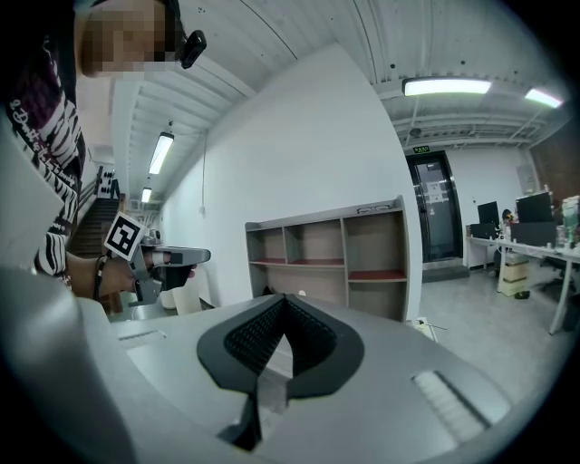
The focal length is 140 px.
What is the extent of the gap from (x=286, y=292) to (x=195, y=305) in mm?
1147

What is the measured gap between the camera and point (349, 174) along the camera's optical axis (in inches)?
25.67

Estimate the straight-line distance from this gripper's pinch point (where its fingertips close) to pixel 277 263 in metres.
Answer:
0.68

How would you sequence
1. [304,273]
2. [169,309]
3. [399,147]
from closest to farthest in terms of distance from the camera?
[399,147] → [304,273] → [169,309]

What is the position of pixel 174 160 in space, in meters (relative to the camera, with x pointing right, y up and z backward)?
(-2.310, 1.374, -2.145)

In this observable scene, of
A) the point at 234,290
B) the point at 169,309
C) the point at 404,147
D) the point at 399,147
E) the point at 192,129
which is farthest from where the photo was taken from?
the point at 404,147

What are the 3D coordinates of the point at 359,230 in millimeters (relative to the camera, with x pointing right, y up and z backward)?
(355, -12, -635)

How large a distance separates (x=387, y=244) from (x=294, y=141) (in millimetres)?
822

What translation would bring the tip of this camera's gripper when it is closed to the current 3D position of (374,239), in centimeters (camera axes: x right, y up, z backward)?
(42.7, -0.3, -48.9)

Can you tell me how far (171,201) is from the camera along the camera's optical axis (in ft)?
8.70

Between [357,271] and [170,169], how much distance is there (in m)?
3.78

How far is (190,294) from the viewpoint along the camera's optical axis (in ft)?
3.94

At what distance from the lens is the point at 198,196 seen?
1650 mm

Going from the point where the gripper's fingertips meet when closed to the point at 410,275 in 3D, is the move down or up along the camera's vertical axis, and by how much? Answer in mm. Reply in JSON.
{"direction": "down", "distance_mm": 166}

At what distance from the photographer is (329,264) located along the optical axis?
0.62 meters

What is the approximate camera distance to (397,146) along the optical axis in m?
0.51

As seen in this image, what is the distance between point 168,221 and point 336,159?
404.7cm

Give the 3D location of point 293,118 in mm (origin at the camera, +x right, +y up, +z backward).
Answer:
(38, 792, -829)

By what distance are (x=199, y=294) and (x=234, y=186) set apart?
1.71m

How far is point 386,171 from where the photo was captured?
0.55 m

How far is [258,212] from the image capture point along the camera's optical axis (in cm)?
100.5

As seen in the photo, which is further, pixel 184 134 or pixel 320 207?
pixel 184 134

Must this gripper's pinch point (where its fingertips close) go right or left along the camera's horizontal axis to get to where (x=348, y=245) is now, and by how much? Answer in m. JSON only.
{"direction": "right", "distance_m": 0.294}

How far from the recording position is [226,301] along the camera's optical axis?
4.318ft

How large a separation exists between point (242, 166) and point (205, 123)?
1336mm

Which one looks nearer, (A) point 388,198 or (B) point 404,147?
(A) point 388,198

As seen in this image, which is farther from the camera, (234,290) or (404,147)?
(404,147)
